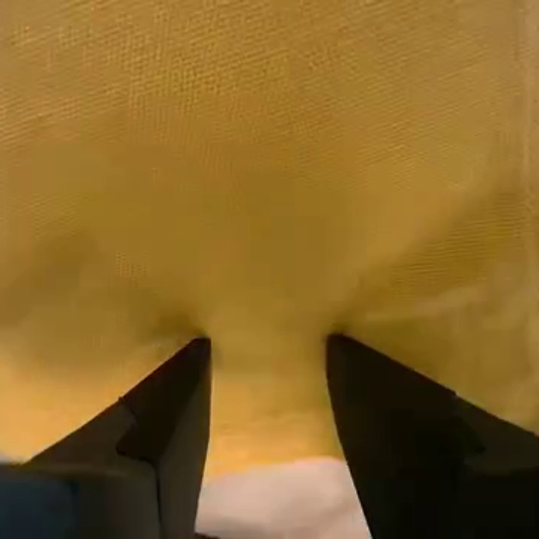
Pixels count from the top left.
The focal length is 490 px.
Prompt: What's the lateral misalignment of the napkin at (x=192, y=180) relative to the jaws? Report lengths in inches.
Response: Left: 0.6 in.

